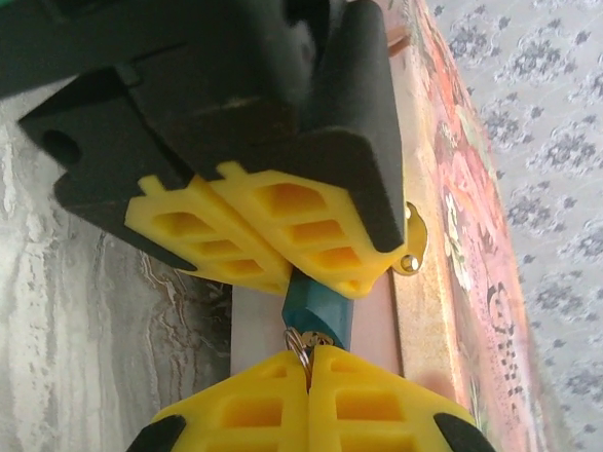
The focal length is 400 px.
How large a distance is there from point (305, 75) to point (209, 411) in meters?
0.054

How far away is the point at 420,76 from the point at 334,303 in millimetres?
94

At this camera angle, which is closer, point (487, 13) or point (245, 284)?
point (245, 284)

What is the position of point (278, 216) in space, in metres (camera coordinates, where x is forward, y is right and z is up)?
(0.068, -0.004, 0.002)

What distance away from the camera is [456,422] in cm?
6.1

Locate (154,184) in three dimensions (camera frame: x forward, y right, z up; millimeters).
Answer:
(61, -22, 6)

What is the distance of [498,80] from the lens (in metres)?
0.495

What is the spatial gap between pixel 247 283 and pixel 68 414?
95mm

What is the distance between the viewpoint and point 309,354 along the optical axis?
0.086 metres

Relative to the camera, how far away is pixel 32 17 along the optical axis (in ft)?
0.133

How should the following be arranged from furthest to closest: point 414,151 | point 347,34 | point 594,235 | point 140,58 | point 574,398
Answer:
point 574,398, point 594,235, point 414,151, point 347,34, point 140,58

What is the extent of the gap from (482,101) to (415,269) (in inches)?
18.74

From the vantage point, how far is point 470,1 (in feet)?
1.625

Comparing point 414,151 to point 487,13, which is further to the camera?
point 487,13

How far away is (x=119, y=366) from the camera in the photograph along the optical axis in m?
0.156

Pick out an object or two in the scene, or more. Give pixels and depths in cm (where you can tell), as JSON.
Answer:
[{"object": "small key", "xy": [315, 337], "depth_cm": 9.4}, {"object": "silver ring", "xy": [296, 343]}, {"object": "tiny teal padlock", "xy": [318, 310], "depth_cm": 9.1}]

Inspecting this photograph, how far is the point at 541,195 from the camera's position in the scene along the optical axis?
1.619 feet

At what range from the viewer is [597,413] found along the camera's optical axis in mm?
507
